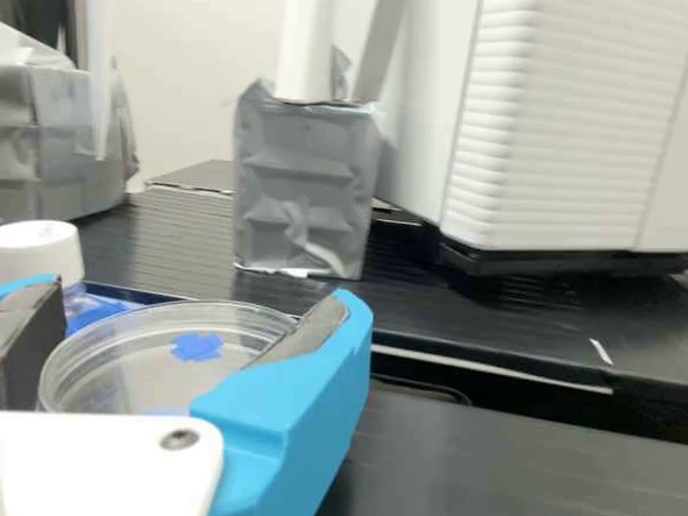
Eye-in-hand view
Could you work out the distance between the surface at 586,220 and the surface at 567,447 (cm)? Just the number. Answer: 18.4
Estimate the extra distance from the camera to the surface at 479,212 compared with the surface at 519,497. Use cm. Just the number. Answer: 14.5
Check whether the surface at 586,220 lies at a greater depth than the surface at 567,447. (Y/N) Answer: Y.
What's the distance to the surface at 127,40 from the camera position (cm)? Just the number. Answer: 106.0
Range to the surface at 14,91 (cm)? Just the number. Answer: 35.9
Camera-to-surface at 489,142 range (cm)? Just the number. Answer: 29.1
